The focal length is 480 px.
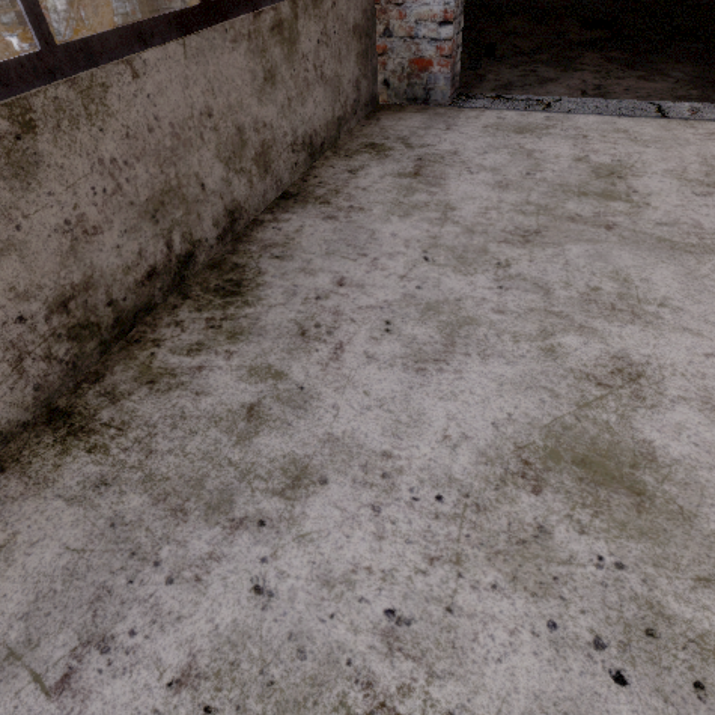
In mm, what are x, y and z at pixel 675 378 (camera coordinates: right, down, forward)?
(919, 54, 1419)

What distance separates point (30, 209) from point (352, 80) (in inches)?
89.2

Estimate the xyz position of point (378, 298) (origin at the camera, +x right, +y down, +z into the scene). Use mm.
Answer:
(76, -223, 1764)

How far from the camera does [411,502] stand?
1.21 m

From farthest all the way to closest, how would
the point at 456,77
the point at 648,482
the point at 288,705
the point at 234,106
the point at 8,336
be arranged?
1. the point at 456,77
2. the point at 234,106
3. the point at 8,336
4. the point at 648,482
5. the point at 288,705

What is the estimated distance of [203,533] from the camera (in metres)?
1.19

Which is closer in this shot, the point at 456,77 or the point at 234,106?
the point at 234,106

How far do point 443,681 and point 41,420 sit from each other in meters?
1.28

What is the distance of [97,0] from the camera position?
133 inches

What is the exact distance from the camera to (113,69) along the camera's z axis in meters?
1.37

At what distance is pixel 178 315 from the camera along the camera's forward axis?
1.77 meters

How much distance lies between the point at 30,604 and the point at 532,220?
2.11 metres

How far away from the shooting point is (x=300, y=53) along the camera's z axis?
227 centimetres

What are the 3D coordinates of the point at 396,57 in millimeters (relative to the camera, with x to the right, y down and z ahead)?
(264, -2041, 3092)

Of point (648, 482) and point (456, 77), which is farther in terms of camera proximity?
point (456, 77)

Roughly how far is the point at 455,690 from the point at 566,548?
375 mm

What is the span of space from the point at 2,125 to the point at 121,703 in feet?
4.31

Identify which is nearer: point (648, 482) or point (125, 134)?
point (648, 482)

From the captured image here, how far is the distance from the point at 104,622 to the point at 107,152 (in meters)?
1.27

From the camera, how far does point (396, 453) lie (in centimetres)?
130

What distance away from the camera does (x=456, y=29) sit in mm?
2945

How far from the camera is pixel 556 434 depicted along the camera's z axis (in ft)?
4.31

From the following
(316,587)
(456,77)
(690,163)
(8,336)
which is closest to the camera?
(316,587)
